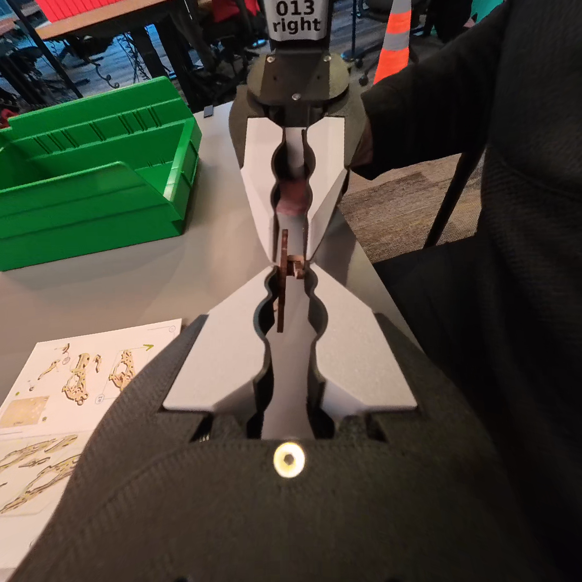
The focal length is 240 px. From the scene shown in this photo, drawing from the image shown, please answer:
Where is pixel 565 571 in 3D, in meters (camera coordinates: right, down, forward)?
(0.138, 0.141, 0.123)

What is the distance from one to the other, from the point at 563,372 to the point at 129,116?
1.761ft

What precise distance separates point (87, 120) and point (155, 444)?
0.493m

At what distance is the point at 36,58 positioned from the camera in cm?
297.6

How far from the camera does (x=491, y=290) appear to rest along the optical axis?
0.181 metres

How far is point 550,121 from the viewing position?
140mm

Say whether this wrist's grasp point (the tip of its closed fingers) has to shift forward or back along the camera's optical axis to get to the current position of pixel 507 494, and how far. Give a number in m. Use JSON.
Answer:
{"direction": "back", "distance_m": 0.103}

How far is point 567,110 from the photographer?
5.19 inches

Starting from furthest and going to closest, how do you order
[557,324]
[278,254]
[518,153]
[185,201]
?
[185,201] > [278,254] > [518,153] > [557,324]

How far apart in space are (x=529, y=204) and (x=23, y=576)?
250 millimetres

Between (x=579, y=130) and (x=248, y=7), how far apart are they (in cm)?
240.8

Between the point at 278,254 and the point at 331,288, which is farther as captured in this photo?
the point at 278,254

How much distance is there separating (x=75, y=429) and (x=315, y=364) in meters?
0.234

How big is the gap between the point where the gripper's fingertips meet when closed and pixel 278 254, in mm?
116

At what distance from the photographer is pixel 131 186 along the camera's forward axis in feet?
0.779

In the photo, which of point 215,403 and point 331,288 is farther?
point 331,288

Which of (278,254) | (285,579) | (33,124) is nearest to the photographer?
(285,579)

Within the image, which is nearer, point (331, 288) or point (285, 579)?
point (285, 579)

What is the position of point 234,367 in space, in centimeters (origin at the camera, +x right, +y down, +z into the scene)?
(-1.7, 2.3, 7.3)

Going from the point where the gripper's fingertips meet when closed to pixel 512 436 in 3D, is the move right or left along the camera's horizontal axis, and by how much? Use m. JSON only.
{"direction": "right", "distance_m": 0.138}

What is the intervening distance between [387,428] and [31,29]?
171.75 inches

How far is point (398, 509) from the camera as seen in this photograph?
0.043 meters

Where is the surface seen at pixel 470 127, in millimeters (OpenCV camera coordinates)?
(185, -169, 251)

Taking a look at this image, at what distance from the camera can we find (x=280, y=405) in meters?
0.184

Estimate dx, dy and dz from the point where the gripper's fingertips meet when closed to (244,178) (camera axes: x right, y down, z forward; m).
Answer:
(-0.030, -0.059, 0.008)

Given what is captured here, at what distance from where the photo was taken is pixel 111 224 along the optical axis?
0.910 feet

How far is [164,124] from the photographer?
1.212ft
